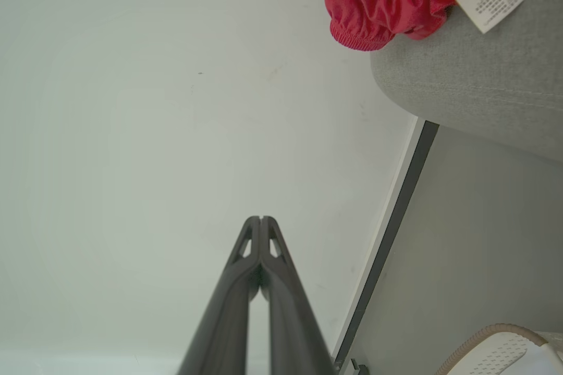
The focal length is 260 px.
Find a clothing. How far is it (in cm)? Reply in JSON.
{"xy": [367, 21], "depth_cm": 22.1}
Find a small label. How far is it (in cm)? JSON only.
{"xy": [486, 13], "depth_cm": 15.1}
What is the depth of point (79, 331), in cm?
88.4
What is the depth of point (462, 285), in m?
0.553
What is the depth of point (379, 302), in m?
0.854
